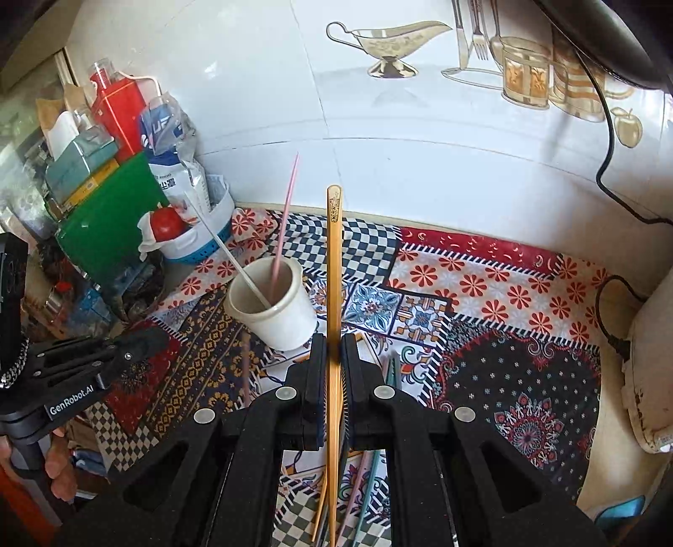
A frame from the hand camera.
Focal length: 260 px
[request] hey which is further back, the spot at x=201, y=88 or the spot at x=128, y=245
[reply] spot at x=128, y=245
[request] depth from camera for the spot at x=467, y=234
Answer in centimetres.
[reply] 31.8
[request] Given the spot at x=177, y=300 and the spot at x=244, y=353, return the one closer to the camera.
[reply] spot at x=244, y=353
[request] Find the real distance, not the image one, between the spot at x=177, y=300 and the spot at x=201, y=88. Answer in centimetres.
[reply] 37.9
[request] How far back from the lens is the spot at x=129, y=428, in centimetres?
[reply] 28.7
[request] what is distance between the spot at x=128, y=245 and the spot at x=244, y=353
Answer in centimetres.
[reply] 38.2
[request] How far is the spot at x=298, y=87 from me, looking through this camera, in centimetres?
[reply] 27.2
